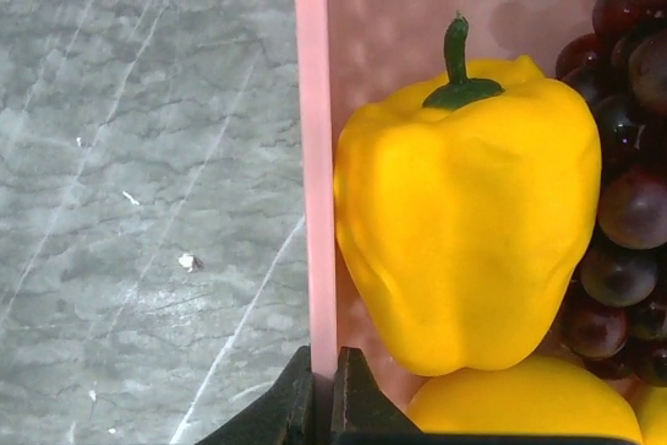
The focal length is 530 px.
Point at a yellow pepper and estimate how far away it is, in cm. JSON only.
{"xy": [468, 171], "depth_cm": 12.2}
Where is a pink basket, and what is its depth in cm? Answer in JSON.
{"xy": [367, 42], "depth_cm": 16.9}
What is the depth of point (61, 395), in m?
0.209
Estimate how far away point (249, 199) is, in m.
0.190
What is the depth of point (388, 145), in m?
0.122
